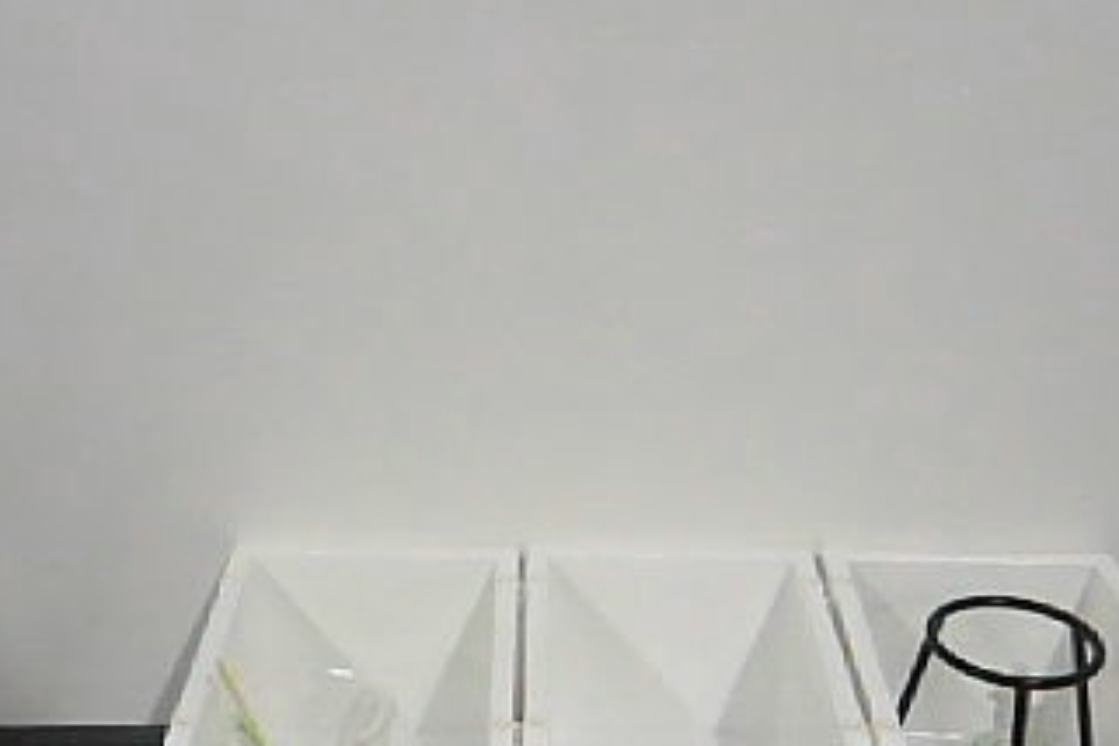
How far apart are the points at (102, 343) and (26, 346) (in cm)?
4.0
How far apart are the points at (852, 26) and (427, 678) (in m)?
0.403
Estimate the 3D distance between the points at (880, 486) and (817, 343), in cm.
8.6
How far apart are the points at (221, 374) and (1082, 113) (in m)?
0.446
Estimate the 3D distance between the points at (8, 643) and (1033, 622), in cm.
55.7
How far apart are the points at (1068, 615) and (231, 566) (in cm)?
44.8
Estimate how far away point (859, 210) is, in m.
0.842
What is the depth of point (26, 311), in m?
0.863
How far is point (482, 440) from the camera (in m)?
0.901
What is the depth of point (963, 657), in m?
0.921
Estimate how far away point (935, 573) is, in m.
0.909
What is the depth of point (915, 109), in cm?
82.3
